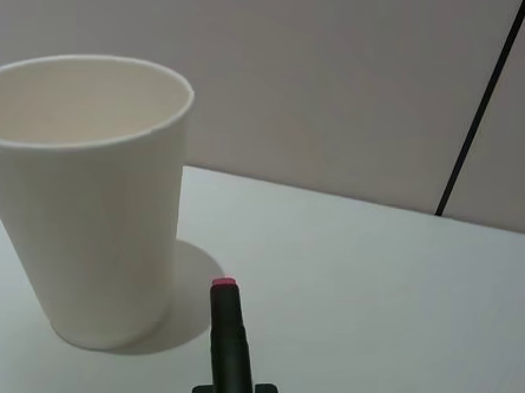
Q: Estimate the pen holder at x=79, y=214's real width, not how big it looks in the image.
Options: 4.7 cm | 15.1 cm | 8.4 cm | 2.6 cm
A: 8.4 cm
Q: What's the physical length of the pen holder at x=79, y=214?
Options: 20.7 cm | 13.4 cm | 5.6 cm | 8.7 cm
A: 13.4 cm
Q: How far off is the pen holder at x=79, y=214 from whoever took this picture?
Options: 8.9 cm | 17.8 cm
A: 17.8 cm
